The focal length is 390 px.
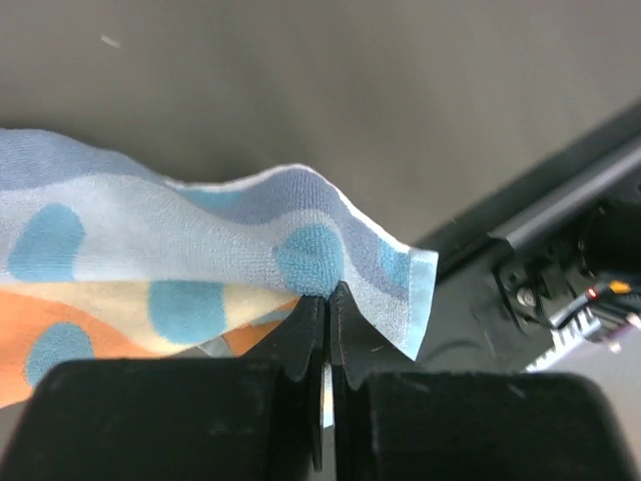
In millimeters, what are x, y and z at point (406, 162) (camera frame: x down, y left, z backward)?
(-54, -55, -269)

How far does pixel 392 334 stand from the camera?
15.9 cm

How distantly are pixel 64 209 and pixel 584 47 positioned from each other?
1.193 ft

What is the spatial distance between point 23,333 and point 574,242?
14.52 inches

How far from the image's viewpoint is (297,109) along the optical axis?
240 millimetres

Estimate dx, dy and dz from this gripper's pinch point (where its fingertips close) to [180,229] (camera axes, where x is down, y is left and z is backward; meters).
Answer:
(-0.024, 0.067, -0.028)

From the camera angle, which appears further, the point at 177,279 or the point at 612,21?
the point at 612,21

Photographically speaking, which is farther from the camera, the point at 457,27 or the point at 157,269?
the point at 457,27

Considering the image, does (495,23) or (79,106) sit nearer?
(79,106)

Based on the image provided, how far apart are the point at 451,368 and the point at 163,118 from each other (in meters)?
0.274

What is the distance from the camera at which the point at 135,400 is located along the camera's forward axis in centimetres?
3.2

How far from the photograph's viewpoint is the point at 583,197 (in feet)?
1.017

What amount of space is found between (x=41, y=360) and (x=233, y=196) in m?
0.123

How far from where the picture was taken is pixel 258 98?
23.2 cm

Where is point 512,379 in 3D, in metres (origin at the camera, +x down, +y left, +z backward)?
(0.012, -0.016, -0.033)

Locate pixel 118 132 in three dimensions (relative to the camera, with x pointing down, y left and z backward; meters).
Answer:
(-0.060, 0.114, -0.214)

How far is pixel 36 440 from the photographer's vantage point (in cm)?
3.0

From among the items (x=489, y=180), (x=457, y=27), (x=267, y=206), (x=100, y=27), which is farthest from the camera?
(x=489, y=180)

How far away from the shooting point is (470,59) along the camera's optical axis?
0.877 feet

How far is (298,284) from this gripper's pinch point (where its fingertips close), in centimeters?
1.2

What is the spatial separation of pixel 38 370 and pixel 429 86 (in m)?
0.278

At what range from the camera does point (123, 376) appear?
0.034 metres

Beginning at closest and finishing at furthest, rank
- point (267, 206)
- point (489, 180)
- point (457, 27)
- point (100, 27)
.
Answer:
point (267, 206) < point (100, 27) < point (457, 27) < point (489, 180)

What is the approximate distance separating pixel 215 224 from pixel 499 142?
221 mm

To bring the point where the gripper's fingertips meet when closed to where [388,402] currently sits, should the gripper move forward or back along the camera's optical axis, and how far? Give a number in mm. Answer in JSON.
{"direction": "back", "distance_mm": 117}

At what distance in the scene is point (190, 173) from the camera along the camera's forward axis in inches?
9.02

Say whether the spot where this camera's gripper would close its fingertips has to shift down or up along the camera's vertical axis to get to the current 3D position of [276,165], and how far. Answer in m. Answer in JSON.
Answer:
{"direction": "up", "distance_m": 0.066}
